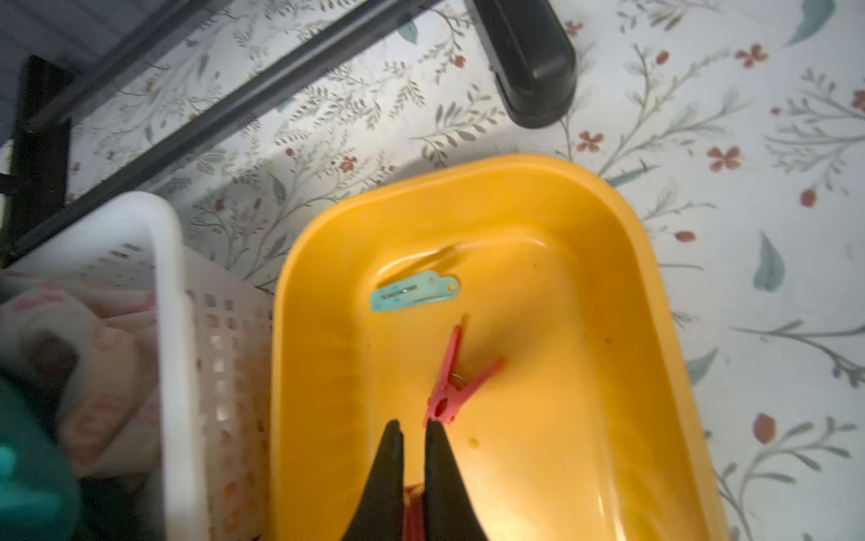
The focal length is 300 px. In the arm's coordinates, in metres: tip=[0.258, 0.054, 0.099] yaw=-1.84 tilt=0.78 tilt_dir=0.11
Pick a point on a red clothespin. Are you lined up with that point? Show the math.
Red clothespin: at (452, 384)
Spot straight below the gripper: (472, 398)
Gap right in the image ≈ -0.012 m
Gap up in the image ≈ 0.006 m
Image right, in the arm's axes = (cos(yaw), sin(yaw)) = (cos(-1.84), sin(-1.84)) = (-0.266, -0.964)
Image up, in the arm's axes = (-sin(yaw), cos(yaw)) = (0.964, -0.266)
Move = gap right × image right + gap up × image up = -0.012 × (-0.266, -0.964) + 0.006 × (0.964, -0.266) = (0.009, 0.010) m
New position = tip + move = (0.258, 0.054) + (0.009, 0.010) = (0.267, 0.064) m
Distance to move = √(0.009² + 0.010²) = 0.013 m
Lined up (within 0.02 m)? 0.013 < 0.02, so yes
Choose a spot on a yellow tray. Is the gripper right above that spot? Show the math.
Yellow tray: at (595, 262)
Spot straight below the gripper: (472, 398)
Gap right in the image ≈ 0.066 m
Gap up in the image ≈ 0.063 m
Image right, in the arm's axes = (cos(yaw), sin(yaw)) = (cos(-1.84), sin(-1.84)) = (-0.266, -0.964)
Image up, in the arm's axes = (-sin(yaw), cos(yaw)) = (0.964, -0.266)
Move = gap right × image right + gap up × image up = 0.066 × (-0.266, -0.964) + 0.063 × (0.964, -0.266) = (0.043, -0.080) m
New position = tip + move = (0.258, 0.054) + (0.043, -0.080) = (0.301, -0.026) m
Distance to move = √(0.043² + (-0.080)²) = 0.091 m
Lined up (within 0.02 m)? 0.091 ≥ 0.02, so no
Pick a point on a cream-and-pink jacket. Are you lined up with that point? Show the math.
Cream-and-pink jacket: at (107, 338)
Spot straight below the gripper: (472, 398)
Gap right in the image ≈ -0.167 m
Gap up in the image ≈ 0.029 m
Image right, in the arm's axes = (cos(yaw), sin(yaw)) = (cos(-1.84), sin(-1.84)) = (-0.266, -0.964)
Image up, in the arm's axes = (-sin(yaw), cos(yaw)) = (0.964, -0.266)
Move = gap right × image right + gap up × image up = -0.167 × (-0.266, -0.964) + 0.029 × (0.964, -0.266) = (0.072, 0.153) m
New position = tip + move = (0.258, 0.054) + (0.072, 0.153) = (0.330, 0.207) m
Distance to move = √(0.072² + 0.153²) = 0.169 m
Lined up (within 0.02 m)? 0.169 ≥ 0.02, so no
